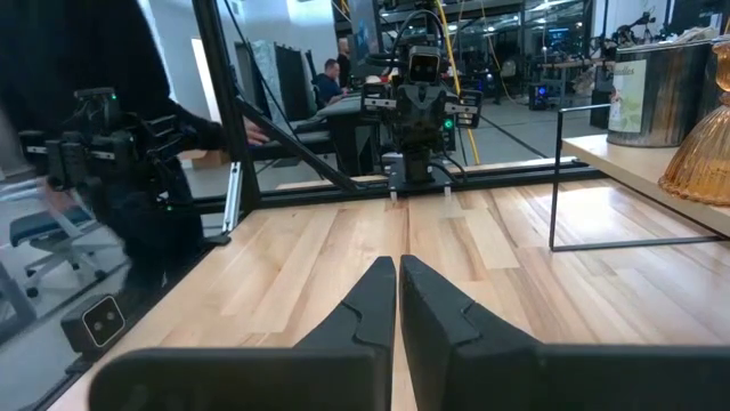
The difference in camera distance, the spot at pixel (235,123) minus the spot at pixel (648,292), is 36.9 centimeters.
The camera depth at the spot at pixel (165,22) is 461.9 centimeters.
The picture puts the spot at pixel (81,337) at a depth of 38.3 centimeters.
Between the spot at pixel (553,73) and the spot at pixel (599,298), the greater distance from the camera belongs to the spot at pixel (553,73).
